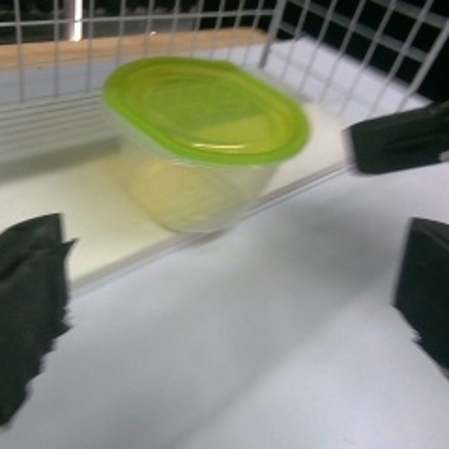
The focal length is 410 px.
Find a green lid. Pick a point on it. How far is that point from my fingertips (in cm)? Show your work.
Where the fingertips would meet: pixel (229, 251), depth ~ 11.4 cm
Green lid: pixel (204, 109), depth ~ 21.6 cm
Ahead = object depth - fingertip depth = 21.6 - 11.4 = 10.2 cm
Right of the fingertips ~ -0.4 cm
Down from the fingertips ~ -6.9 cm
Total distance = sqrt(ahead**2 + right**2 + down**2) = sqrt(10.2**2 + (-0.4)**2 + (-6.9)**2) = 12.3 cm
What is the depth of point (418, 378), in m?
0.206
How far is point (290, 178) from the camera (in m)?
0.290
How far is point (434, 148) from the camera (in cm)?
17.5
